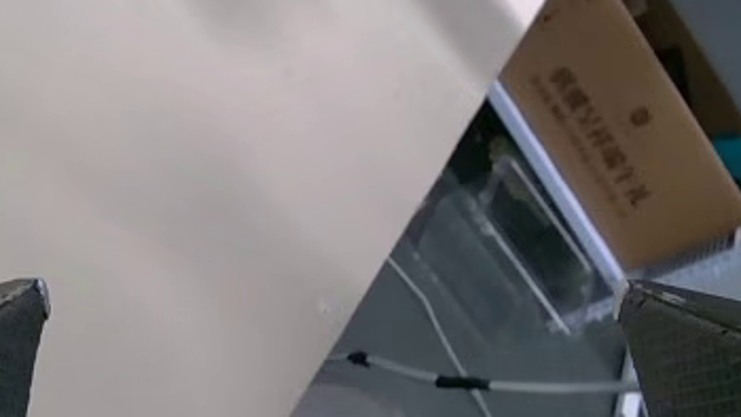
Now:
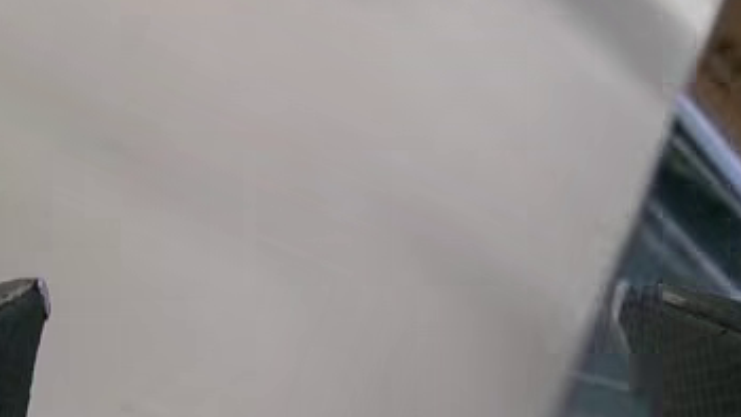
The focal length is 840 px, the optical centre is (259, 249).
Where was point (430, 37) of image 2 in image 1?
out of view
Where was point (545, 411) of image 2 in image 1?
[306, 373]
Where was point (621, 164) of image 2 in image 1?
[428, 128]
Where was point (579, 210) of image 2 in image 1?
[375, 166]
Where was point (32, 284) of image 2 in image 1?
on the gripper
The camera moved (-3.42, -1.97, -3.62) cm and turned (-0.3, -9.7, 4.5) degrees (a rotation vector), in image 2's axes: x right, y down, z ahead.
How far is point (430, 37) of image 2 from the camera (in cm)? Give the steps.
Match in image 1: out of view, so can't triangulate
Depth ≈ 30.1 cm
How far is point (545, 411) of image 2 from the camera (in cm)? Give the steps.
Match in image 1: (306, 373)
Lens distortion: small
Without the rotation = (306, 373) rotated by (0.3, 9.7, -4.5) degrees = (461, 362)
Disparity in x = 461 - 545 = -84 px
Pixels from centre = 461 - 259 = 202 px
Depth = (focal length * move right - pixels from centre * move ahead) / disparity = (840 * (-3.42) - 202 * (-3.62)) / (-84) = (-2872.8 - (-731.24)) / (-84) = -2141.56 / (-84) = 25.5 cm
